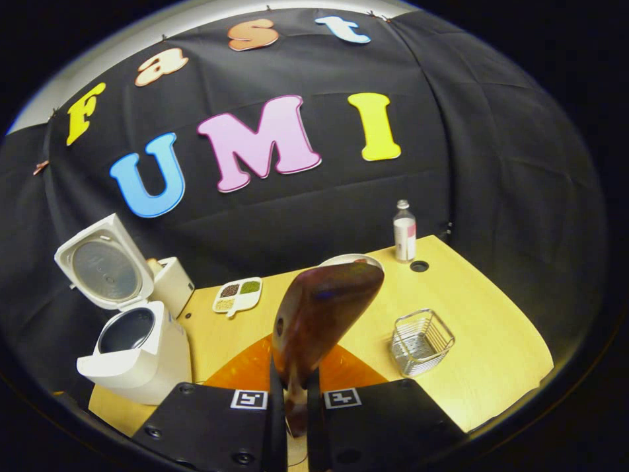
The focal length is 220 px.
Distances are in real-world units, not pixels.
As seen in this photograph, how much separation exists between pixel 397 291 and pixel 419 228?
0.484 meters

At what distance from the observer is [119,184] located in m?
0.528

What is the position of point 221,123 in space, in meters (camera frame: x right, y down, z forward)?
(-0.296, -0.427, 0.555)

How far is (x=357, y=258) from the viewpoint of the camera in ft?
2.074

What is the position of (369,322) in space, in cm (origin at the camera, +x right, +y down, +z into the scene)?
(12.2, 21.0, 41.2)

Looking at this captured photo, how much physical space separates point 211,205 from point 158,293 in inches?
14.81

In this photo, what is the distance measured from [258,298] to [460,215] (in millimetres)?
913

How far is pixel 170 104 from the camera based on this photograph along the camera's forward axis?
478 millimetres

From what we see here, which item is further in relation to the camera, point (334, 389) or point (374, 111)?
point (374, 111)

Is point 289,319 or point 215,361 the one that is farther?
point 215,361

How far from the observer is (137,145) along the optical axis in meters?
0.497

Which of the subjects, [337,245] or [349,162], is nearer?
[349,162]

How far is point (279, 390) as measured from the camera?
0.067 m

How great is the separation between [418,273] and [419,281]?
0.037 meters

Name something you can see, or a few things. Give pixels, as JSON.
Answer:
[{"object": "wire basket", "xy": [422, 342]}]

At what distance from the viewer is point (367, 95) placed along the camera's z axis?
609 mm

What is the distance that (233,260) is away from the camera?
2.486 ft

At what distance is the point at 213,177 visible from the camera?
626mm
